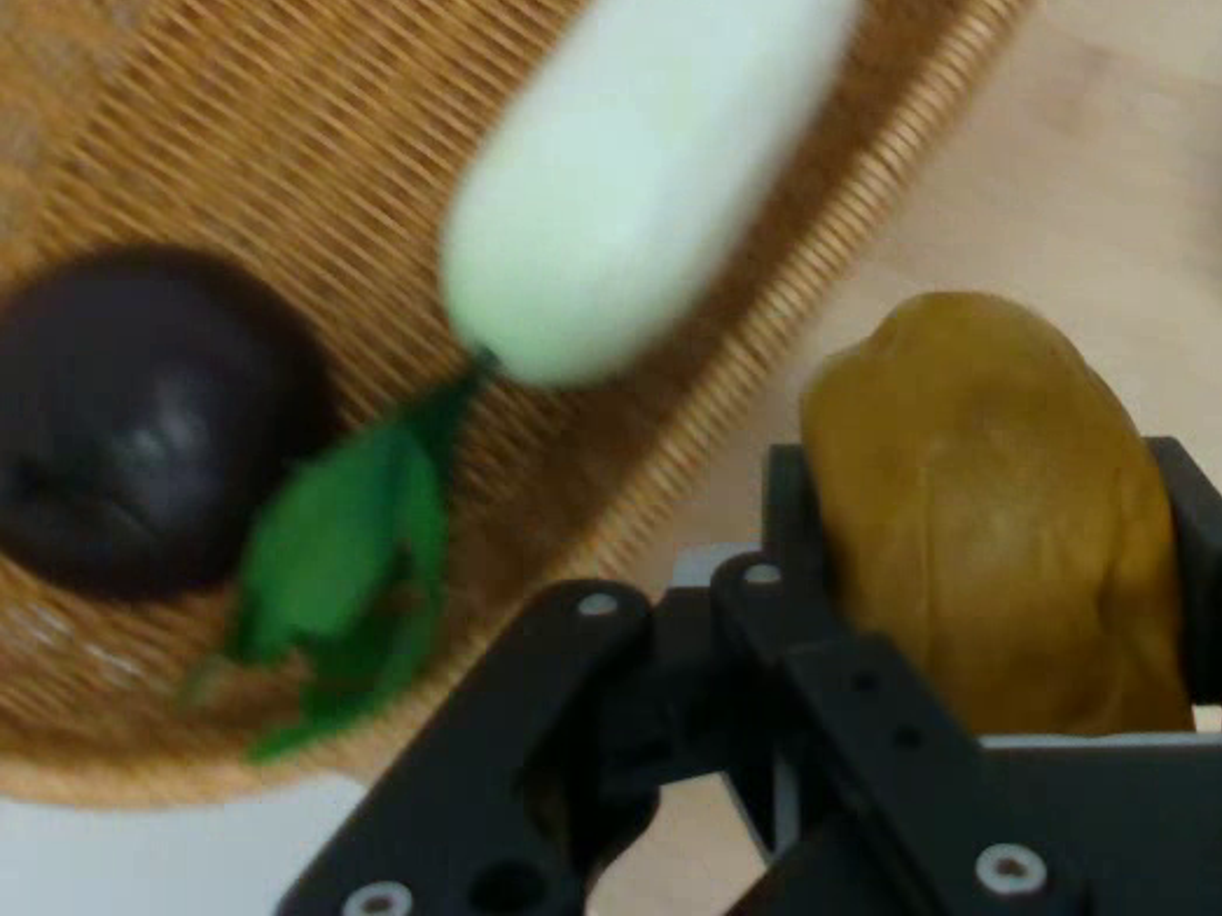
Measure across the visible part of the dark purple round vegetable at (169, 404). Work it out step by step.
Physical size: about 7.5 cm
Opposite edges: (169, 248), (169, 599)
Apparent size = 599 - 248 = 351 px
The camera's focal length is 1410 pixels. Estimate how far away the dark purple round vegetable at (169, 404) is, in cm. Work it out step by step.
Distance from the camera = focal length * physical size / apparent size = 1410 * 7.5 / 351 = 30.1 cm
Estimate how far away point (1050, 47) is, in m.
0.35
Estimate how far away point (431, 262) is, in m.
0.36
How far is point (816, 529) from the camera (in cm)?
16.0
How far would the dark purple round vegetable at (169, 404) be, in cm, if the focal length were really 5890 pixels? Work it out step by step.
Distance from the camera = focal length * physical size / apparent size = 5890 * 7.5 / 351 = 125.9 cm
